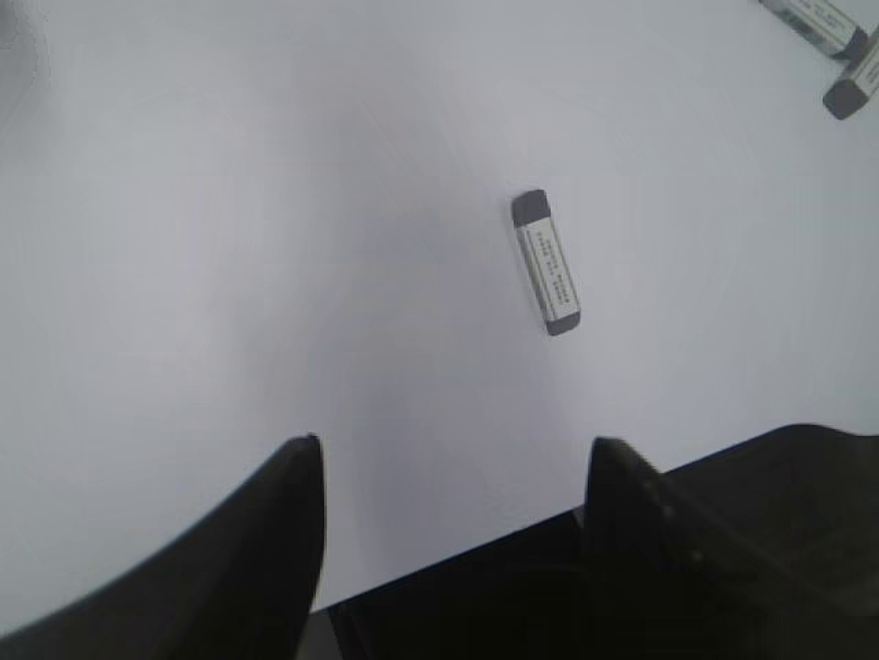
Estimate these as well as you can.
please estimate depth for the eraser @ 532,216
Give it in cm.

Around 29 cm.

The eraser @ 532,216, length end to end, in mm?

Around 63 mm.

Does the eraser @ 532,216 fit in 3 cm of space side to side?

Yes.

